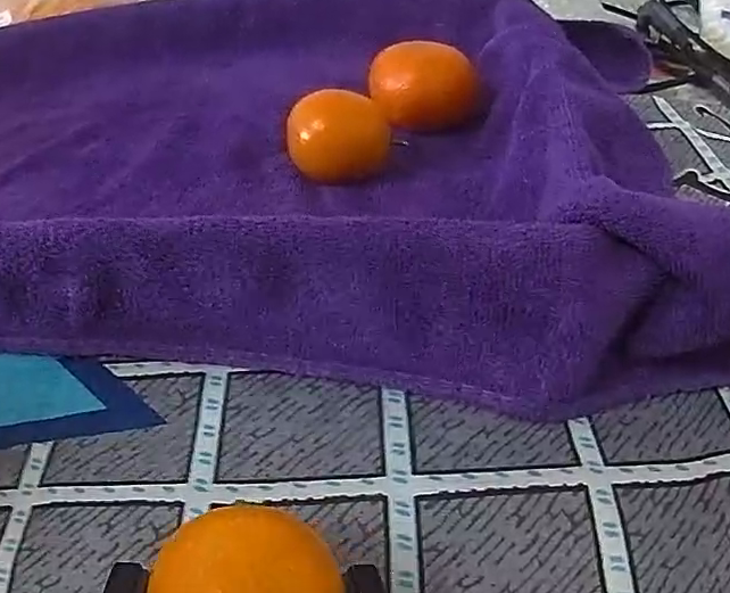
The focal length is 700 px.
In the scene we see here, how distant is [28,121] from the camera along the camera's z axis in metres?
0.29

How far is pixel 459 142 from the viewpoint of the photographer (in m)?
0.25

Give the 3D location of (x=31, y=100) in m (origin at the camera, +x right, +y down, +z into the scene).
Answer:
(-0.162, -0.104, 0.316)

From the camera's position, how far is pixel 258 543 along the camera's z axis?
0.10 m

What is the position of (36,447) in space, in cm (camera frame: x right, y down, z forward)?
(-7.9, 3.6, 15.4)

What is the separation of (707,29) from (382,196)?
0.26 m

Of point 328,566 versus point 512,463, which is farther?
point 512,463

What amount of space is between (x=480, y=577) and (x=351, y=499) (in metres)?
0.03

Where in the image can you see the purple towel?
(141, 202)

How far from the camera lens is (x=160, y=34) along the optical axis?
0.32 m

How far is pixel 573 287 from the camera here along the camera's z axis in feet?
0.48

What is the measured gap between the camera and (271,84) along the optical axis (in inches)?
11.72

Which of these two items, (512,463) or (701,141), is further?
(701,141)

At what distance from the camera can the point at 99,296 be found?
0.541 ft

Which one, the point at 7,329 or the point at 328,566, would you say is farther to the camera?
the point at 7,329

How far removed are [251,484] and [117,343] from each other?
0.06 m

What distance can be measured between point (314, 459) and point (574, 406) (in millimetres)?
60

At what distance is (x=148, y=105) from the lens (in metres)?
0.29
